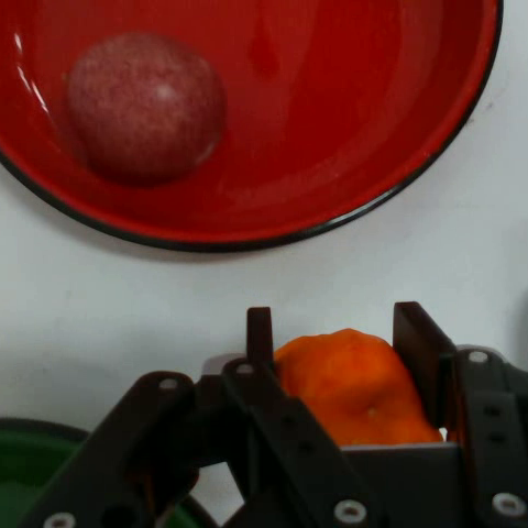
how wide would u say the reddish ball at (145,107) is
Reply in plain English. To fit around the reddish ball at (145,107), the fingers should spread 6.2 centimeters.
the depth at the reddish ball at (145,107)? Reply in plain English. The reddish ball at (145,107) is at a depth of 24.8 centimeters.
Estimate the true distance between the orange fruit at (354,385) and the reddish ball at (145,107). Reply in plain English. The segment joining the orange fruit at (354,385) and the reddish ball at (145,107) has a length of 13.5 centimeters.
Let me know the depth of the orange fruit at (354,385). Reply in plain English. The orange fruit at (354,385) sits 16.7 centimeters from the camera.
